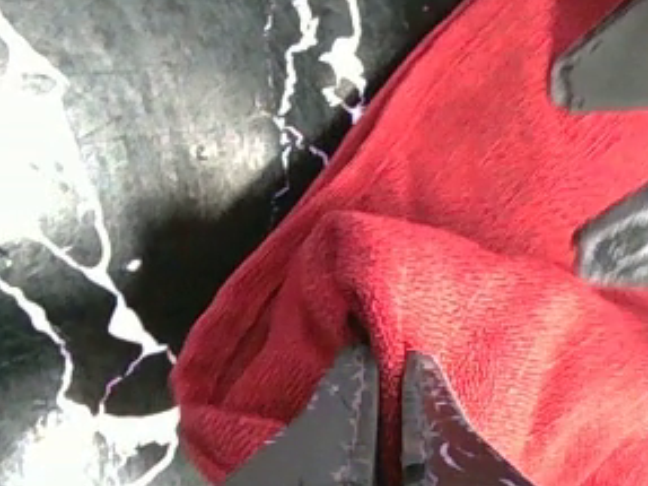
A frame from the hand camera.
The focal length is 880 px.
Q1. Report the depth value at pixel (129,331). Reply in plain English.
A1. Seen from the camera, pixel (129,331) lies at a depth of 176 millimeters.

Q2. Find the distance between pixel (226,435) and the camera. Reply in plain English.
A2. In this image, the depth of pixel (226,435) is roughly 152 millimeters.

Q3. Guess how far pixel (138,141) is from the lens. Reply in plain English.
A3. Looking through the camera, pixel (138,141) is about 172 millimeters away.

Q4. Length of the straight line joining pixel (136,163) and pixel (226,435)? Reply in plain English.
A4. Going straight from pixel (136,163) to pixel (226,435) covers 55 millimeters.

Q5. How far is pixel (601,224) from me, looking through this camera? Reply in plain English.
A5. The estimated depth of pixel (601,224) from the camera is 164 millimeters.

Q6. What depth does the camera see pixel (136,163) at? Reply in plain English.
A6. The estimated depth of pixel (136,163) from the camera is 172 millimeters.

Q7. Where along the depth axis is pixel (220,351), counting from the camera? Reply in plain English.
A7. The estimated depth of pixel (220,351) from the camera is 169 millimeters.

Q8. Give the 3D distance separating pixel (497,331) and pixel (220,351). Reply in plain English.
A8. From pixel (497,331) to pixel (220,351) it is 52 millimeters.

